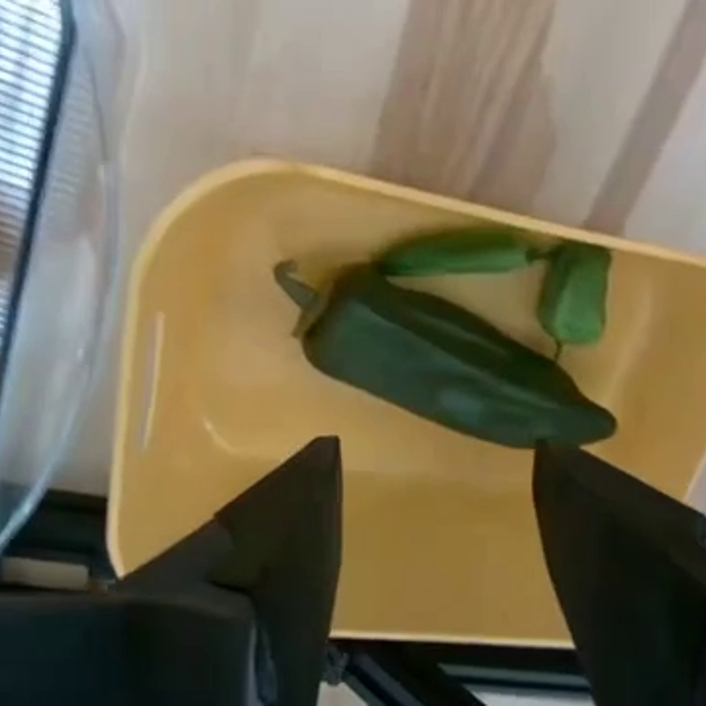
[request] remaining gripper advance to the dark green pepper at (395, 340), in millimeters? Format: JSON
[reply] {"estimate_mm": 106}
